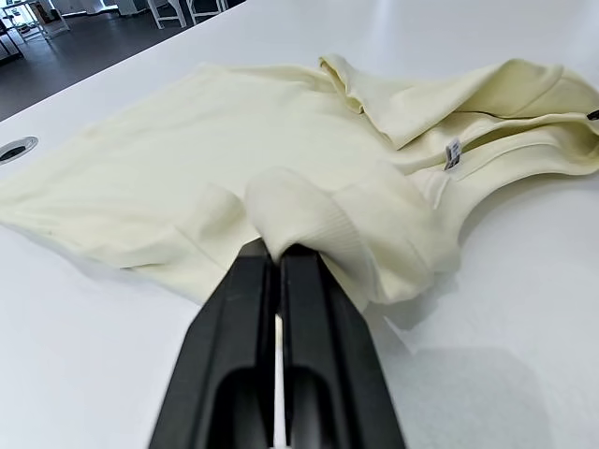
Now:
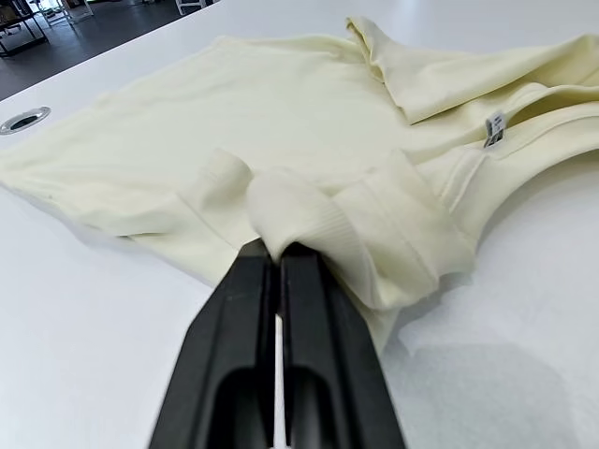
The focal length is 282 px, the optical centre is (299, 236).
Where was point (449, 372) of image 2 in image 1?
[438, 377]
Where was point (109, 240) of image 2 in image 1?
[114, 271]
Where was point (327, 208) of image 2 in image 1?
moved
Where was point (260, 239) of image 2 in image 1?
on the gripper
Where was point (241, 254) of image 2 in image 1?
on the gripper
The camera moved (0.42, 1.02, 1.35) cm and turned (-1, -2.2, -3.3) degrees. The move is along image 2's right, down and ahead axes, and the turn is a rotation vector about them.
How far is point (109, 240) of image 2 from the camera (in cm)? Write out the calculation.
Match in image 1: (114, 271)
Lens distortion: small
With the camera's turn undone = (114, 271) rotated by (1, 2.2, 3.3) degrees = (128, 255)
Disparity in x = 128 - 109 = 19 px
Pixels from centre = 128 - 299 = -171 px
Depth = (focal length * move right - pixels from centre * move ahead) / disparity = (282 * 0.42 - (-171) * 1.35) / 19 = (118.44 - (-230.85)) / 19 = 349.29 / 19 = 18.4 cm
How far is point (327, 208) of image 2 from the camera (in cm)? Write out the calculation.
Match in image 1: it moved, so can't triangulate
Depth by eye ≈ 7.6 cm
